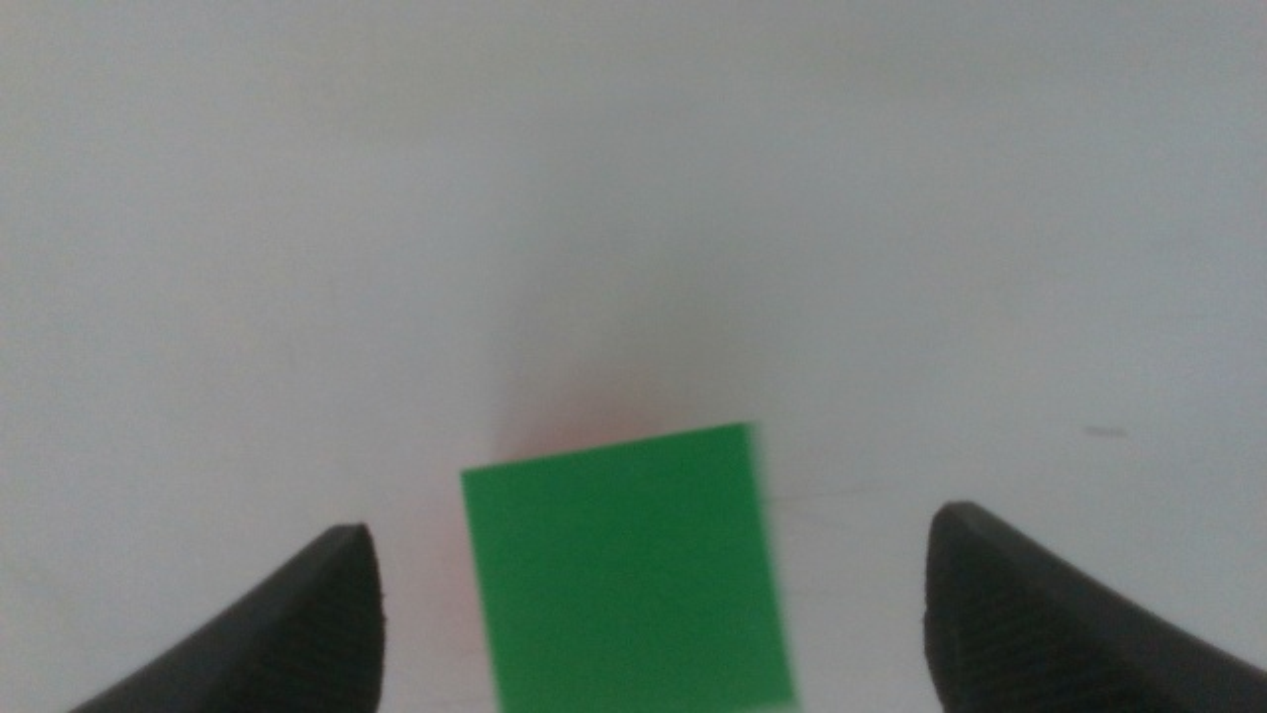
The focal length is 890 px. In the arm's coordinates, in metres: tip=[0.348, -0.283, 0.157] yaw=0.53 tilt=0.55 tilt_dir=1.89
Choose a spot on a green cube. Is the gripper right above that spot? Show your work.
Green cube: pixel (624, 575)
Where the gripper would land: (651, 566)
Gap right in the image ~ -0.005 m
Gap up in the image ~ -0.002 m
Image right, in the arm's axes = (cos(yaw), sin(yaw)) = (cos(0.53), sin(0.53)) = (0.863, 0.506)
Image up, in the arm's axes = (-sin(yaw), cos(yaw)) = (-0.506, 0.863)
Move = gap right * image right + gap up * image up = -0.005 * (0.863, 0.506) + (-0.002) * (-0.506, 0.863) = (-0.003, -0.004) m
Target = tip + move = (0.348, -0.283) + (-0.003, -0.004) = (0.345, -0.287) m
Length of the move = sqrt((-0.003)**2 + (-0.004)**2) = 0.005 m
Lined up (within 0.02 m)? 0.005 < 0.02, so yes
